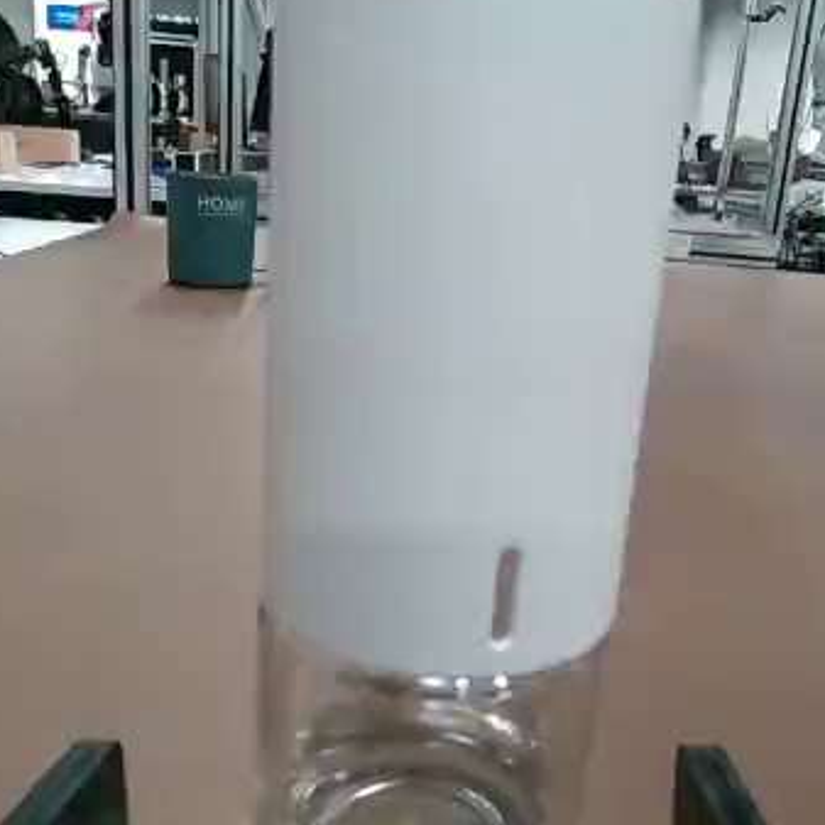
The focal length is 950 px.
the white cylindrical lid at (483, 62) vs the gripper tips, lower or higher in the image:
higher
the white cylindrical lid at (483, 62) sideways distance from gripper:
1.2 cm right
